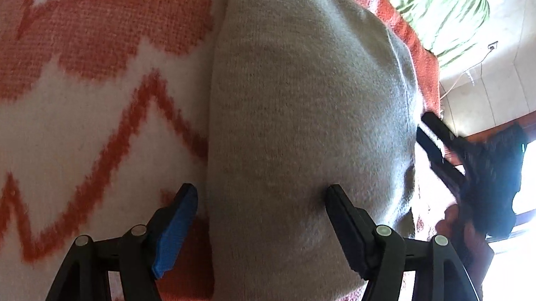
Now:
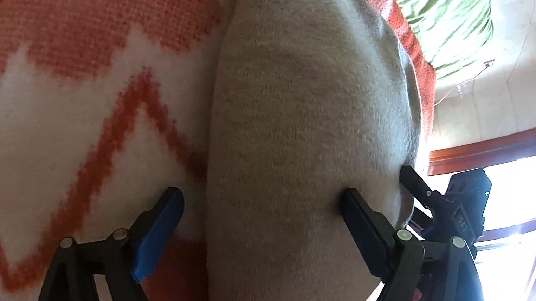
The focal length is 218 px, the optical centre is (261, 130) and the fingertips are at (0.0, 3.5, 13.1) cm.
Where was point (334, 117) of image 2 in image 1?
[310, 95]
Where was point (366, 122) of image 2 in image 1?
[344, 99]
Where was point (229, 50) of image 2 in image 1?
[220, 49]
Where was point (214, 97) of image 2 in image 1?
[211, 89]
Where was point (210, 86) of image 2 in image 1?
[208, 81]
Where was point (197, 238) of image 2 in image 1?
[201, 213]
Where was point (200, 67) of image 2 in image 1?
[198, 66]
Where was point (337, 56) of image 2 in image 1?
[313, 44]
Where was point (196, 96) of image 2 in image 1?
[196, 89]
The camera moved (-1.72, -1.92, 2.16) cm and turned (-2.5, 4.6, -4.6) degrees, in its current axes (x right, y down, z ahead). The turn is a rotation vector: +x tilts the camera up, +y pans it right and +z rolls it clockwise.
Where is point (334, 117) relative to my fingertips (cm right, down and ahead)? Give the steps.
In image 1: (310, 95)
Lens distortion: small
Corrected for the turn = (310, 95) rotated by (2.5, -4.6, 4.6) degrees = (295, 89)
Disparity in x = 295 - 334 = -39 px
Pixels from centre = 295 - 261 = 34 px
Depth = (focal length · move right - pixels from centre · move ahead) / disparity = (218 · (-1.72) - 34 · 2.16) / (-39) = (-374.96 - 73.44) / (-39) = -448.4 / (-39) = 11.5 cm
Right of the camera ≈ 4.1 cm
Down from the camera ≈ -0.7 cm
Offset = (right, down, depth) - fingertips = (4.1, -0.7, 11.5) - (0.0, 3.5, 13.1) = (4.1, -4.2, -1.6) cm
Between the fingers? no
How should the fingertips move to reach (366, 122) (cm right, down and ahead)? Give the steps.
In image 1: (344, 99)
Lens distortion: too large to triangulate
Depth ≈ 12.5 cm
Right of the camera ≈ 6.6 cm
Down from the camera ≈ -0.5 cm
Offset = (right, down, depth) - fingertips = (6.6, -0.5, 12.5) - (0.0, 3.5, 13.1) = (6.6, -4.0, -0.6) cm
Between the fingers? no
